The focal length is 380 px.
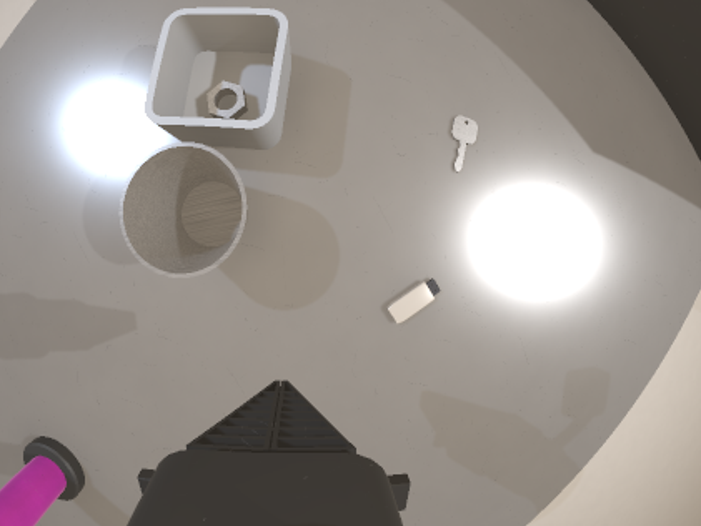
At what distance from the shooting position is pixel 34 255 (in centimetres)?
29.9

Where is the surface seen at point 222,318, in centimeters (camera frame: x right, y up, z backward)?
(-11.7, -5.1, -33.0)

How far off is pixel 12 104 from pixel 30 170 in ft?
0.312

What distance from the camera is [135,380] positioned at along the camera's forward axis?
32.5 centimetres

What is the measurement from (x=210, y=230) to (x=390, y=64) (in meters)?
0.230

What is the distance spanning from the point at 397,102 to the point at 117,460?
484mm

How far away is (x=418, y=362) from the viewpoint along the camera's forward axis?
355 mm

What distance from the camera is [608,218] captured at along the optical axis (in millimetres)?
369

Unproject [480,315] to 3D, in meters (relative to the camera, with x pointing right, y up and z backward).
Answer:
(0.130, -0.051, -0.358)

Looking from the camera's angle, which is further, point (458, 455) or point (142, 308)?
point (458, 455)

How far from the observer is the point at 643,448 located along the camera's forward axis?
51.54 inches

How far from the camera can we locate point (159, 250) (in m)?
0.254

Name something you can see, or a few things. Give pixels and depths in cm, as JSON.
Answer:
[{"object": "cup", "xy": [183, 210], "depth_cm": 31.3}, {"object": "nut", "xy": [220, 95], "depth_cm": 30.2}, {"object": "key", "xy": [463, 137], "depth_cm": 33.6}, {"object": "bin", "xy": [213, 59], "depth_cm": 30.3}, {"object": "plug", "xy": [413, 300], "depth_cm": 34.0}]

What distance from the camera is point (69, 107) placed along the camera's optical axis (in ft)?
0.952

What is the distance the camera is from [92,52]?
11.30 inches

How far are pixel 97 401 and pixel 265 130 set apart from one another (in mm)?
329
